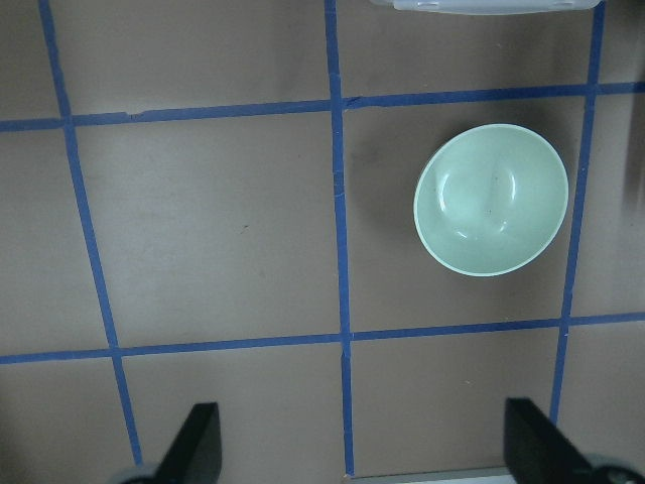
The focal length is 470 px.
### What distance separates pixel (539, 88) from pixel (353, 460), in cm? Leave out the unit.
44.7

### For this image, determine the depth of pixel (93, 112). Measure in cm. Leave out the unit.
42.1

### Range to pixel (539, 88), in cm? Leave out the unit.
43.0

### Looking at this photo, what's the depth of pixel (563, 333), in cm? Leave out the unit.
50.9

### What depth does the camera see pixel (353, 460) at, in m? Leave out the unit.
0.551

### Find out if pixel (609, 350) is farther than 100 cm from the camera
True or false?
False.

